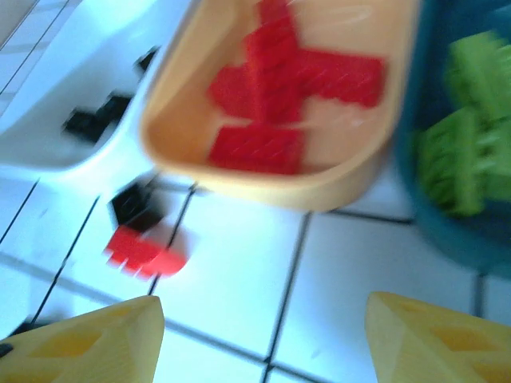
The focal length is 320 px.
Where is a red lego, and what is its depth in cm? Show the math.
Position in the image: (254, 148)
Endpoints: (214, 144), (302, 153)
Span in pixels = √((302 - 214)² + (153 - 144)²) = 88 px
Actual span ≈ 6.6 cm
Distance from the camera = focal length · actual span / span in pixels = 320 · 6.6 / 88 = 24.0 cm
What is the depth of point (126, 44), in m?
0.384
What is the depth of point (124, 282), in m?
0.242
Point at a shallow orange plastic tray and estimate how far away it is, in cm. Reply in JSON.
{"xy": [348, 136], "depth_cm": 22.6}
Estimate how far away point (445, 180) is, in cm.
17.5
